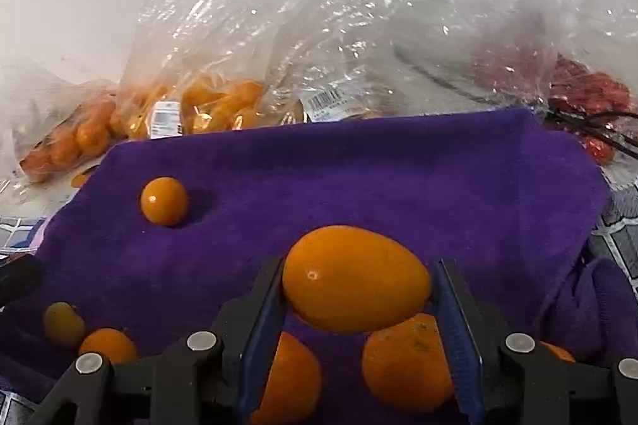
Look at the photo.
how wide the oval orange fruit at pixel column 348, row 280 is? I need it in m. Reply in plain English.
Close to 0.041 m.
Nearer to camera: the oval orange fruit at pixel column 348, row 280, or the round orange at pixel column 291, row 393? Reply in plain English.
The closer one is the oval orange fruit.
